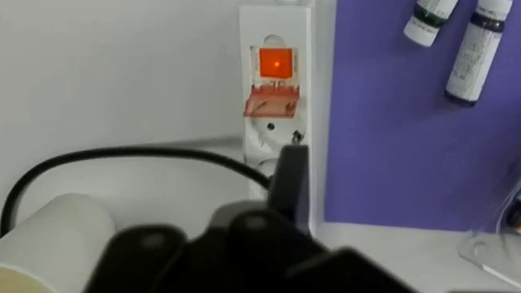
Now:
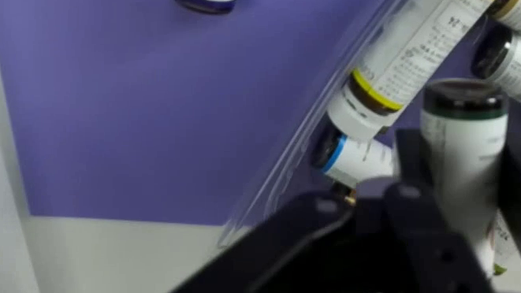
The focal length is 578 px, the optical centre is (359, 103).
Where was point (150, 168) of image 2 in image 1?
[403, 192]
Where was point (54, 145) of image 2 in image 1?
[349, 177]
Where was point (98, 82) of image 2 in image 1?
[384, 141]
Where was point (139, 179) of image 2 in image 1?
[394, 199]
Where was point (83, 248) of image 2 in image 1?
[351, 241]
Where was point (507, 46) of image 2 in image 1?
out of view
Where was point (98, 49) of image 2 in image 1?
[388, 122]
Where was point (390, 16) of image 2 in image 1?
out of view
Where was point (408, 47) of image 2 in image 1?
out of view
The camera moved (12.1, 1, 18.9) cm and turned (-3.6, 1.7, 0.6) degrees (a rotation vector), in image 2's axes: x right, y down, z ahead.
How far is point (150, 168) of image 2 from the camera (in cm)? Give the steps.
Same point in image 1: (403, 192)
Lens distortion: small
With the camera's turn undone = (403, 192) rotated by (3.6, -1.7, -0.6) degrees = (386, 155)
Shift in x = 386 − 150 = 236 px
Pixels from centre = 386 − 359 = 27 px
Depth = (focal length × move right − pixels from centre × move ahead) ÷ shift = (578 × 12.1 − 27 × 18.9) ÷ 236 = (6993.8 − 510.3) ÷ 236 = 6483.5 ÷ 236 = 27.5 cm
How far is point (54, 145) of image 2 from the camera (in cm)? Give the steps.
Same point in image 1: (349, 177)
Lens distortion: small
With the camera's turn undone = (349, 177) rotated by (3.6, -1.7, -0.6) degrees = (333, 141)
Shift in x = 333 − 54 = 279 px
Pixels from centre = 333 − 359 = -26 px
Depth = (focal length × move right − pixels from centre × move ahead) ÷ shift = (578 × 12.1 − (-26) × 18.9) ÷ 279 = (6993.8 − (-491.4)) ÷ 279 = 7485.2 ÷ 279 = 26.8 cm
